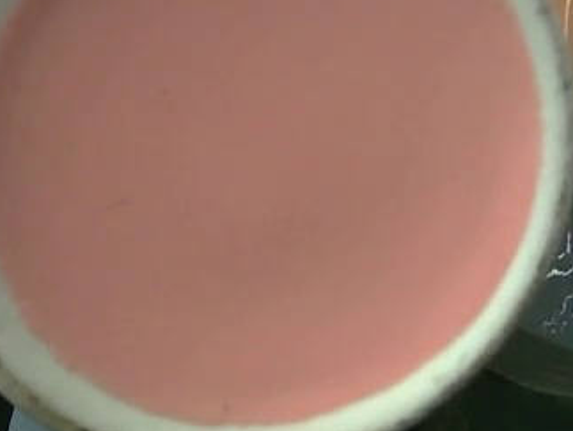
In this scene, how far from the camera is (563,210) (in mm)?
65

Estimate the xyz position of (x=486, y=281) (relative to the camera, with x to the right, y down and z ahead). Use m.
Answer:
(0.018, 0.006, 0.064)

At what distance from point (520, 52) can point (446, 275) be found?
0.067ft

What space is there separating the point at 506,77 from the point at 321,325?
0.087ft

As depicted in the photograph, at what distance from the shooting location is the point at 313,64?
57mm

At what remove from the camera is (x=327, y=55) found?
0.187ft

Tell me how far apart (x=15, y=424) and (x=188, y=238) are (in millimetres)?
978

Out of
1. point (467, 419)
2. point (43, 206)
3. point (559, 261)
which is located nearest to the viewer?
point (43, 206)

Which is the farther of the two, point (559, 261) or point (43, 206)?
point (559, 261)

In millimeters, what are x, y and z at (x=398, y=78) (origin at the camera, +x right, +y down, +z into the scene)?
(9, -11, 59)

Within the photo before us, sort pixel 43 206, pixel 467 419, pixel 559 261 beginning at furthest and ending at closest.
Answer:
pixel 559 261
pixel 467 419
pixel 43 206

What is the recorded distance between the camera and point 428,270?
0.209 feet

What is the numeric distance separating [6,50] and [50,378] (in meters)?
0.026

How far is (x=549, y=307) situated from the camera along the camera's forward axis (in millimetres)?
496

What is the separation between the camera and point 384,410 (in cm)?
6.4

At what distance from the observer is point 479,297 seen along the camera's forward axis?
0.065 metres

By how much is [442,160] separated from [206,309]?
0.024 m

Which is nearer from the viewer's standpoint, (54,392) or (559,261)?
(54,392)

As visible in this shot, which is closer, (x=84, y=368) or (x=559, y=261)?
(x=84, y=368)

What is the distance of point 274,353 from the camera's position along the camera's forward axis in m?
0.061

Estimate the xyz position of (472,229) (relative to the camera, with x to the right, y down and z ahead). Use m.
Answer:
(0.016, 0.001, 0.064)

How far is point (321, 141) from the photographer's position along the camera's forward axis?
2.31 inches
